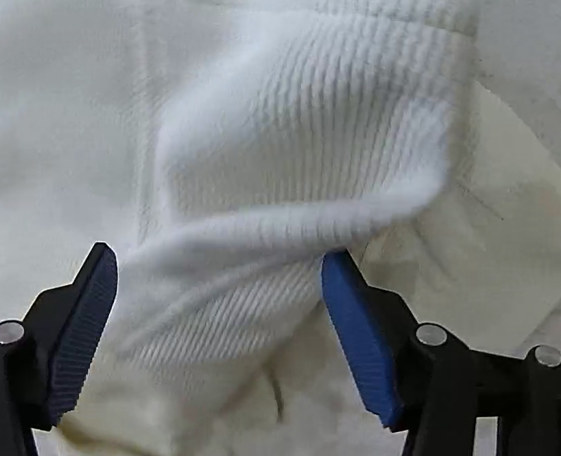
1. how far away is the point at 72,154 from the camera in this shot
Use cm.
16.0 cm
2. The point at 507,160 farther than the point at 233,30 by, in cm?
2.6 cm
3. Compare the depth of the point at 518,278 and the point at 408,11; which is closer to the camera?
The point at 408,11
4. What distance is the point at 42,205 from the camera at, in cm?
17.6 cm
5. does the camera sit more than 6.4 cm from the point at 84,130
Yes
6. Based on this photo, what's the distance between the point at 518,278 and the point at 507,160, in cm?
5.9 cm
